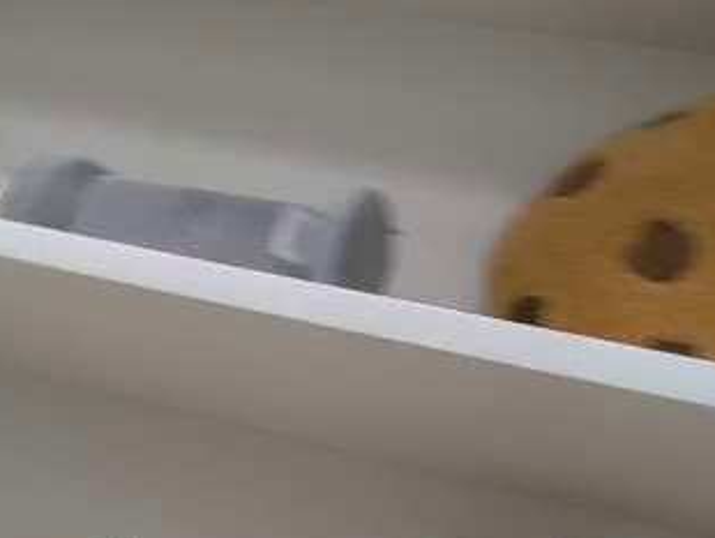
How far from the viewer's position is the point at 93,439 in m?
0.581

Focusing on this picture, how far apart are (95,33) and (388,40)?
0.226 m

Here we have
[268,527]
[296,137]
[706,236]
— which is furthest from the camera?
[296,137]

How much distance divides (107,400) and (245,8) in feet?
0.992

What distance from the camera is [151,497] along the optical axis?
56.2 cm

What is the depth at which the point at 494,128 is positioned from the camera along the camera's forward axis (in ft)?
1.995

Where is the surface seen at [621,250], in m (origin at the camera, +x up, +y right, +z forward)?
(0.008, 0.125, 0.443)

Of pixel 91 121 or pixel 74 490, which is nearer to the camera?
pixel 74 490

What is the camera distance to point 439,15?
638 mm

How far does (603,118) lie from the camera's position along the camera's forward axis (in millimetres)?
605

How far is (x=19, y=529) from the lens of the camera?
1.864ft

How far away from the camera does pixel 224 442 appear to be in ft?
1.860

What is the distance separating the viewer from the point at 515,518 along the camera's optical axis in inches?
20.65

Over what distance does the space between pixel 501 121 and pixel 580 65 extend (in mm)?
62

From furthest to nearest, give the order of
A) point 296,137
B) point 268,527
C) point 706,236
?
1. point 296,137
2. point 268,527
3. point 706,236

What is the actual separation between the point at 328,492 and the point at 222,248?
20.2 cm

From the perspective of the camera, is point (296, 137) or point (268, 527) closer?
point (268, 527)

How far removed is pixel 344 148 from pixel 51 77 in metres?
0.241

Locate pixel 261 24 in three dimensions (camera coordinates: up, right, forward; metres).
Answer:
(0.175, -0.070, 0.669)

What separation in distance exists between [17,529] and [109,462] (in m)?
0.077

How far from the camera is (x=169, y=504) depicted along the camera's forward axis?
559 millimetres

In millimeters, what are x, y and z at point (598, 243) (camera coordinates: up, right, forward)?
(11, 117, 452)

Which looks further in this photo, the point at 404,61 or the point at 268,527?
the point at 404,61
